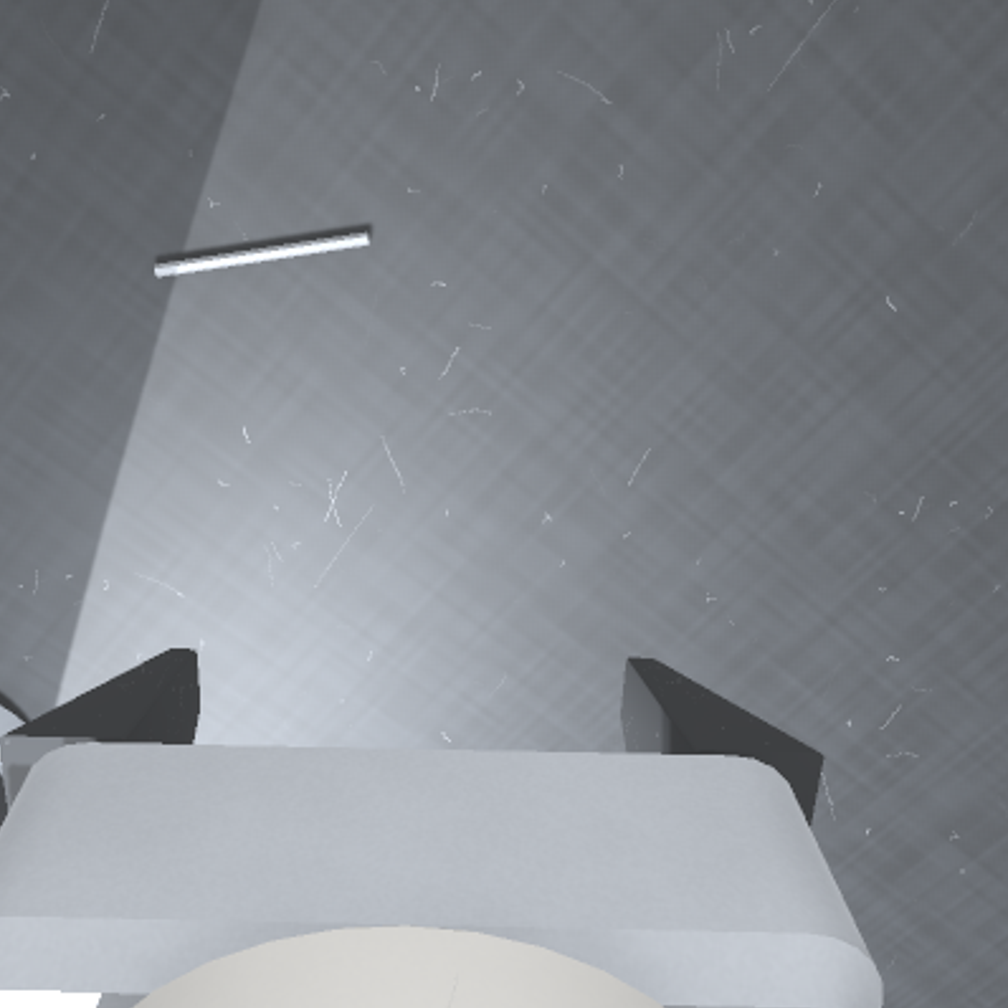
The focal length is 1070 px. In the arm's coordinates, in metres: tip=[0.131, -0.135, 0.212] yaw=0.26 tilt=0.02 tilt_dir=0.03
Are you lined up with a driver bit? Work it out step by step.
Driver bit: at (262, 254)
Spot straight below the gripper: (406, 353)
Offset right in the image ≈ -0.050 m
Offset up in the image ≈ 0.036 m
Image right, in the arm's axes = (cos(yaw), sin(yaw)) = (cos(0.26), sin(0.26)) = (0.966, 0.257)
Image up, in the arm's axes = (-sin(yaw), cos(yaw)) = (-0.257, 0.966)
Move = offset right × image right + offset up × image up = -0.050 × (0.966, 0.257) + 0.036 × (-0.257, 0.966) = (-0.058, 0.022) m
New position = tip + move = (0.131, -0.135) + (-0.058, 0.022) = (0.073, -0.113) m
Distance to move = √((-0.058)² + 0.022²) = 0.062 m
Lined up (within 0.02 m)? 0.062 ≥ 0.02, so no
